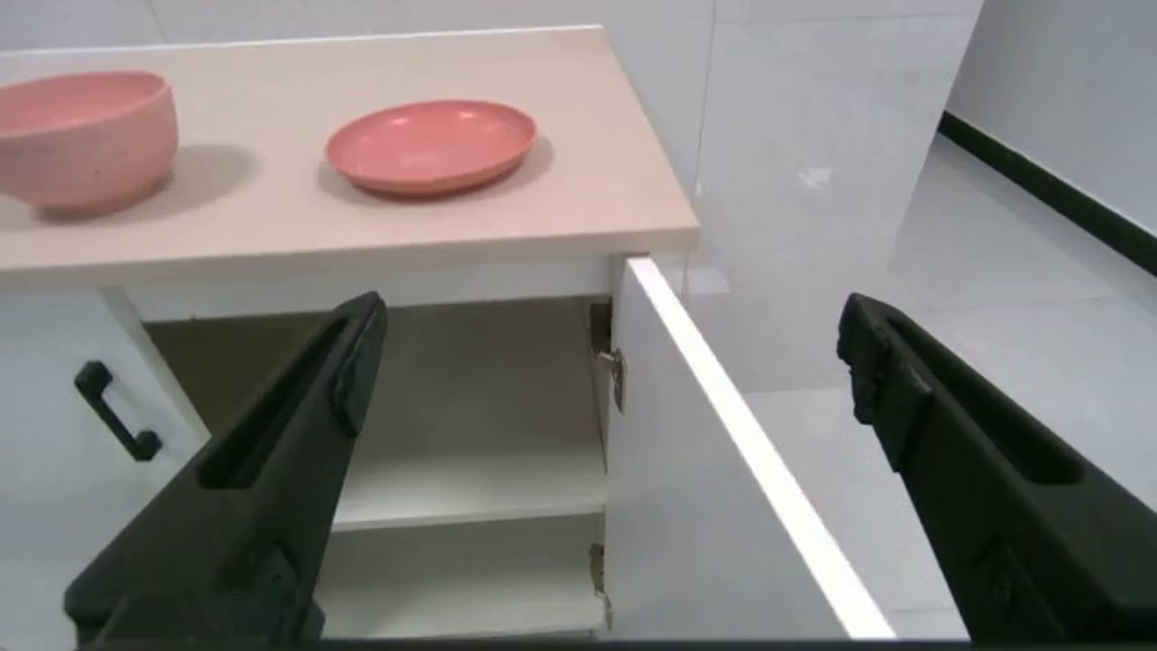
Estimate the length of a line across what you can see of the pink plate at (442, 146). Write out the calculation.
Real size ≈ 16.0 cm
Endpoints: (328, 157), (533, 139)
Size in pixels = √((533 − 328)² + (157 − 139)²) = 206 px
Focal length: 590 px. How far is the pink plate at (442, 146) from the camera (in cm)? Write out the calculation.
Depth = focal length × real size / size in pixels = 590 × 16.0 / 206 = 45.8 cm
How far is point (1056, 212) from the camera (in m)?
1.685
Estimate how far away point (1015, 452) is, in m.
0.086
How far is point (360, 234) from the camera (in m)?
0.390
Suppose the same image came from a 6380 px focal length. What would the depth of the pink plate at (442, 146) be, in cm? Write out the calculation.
Depth = focal length × real size / size in pixels = 6380 × 16.0 / 206 = 495.5 cm
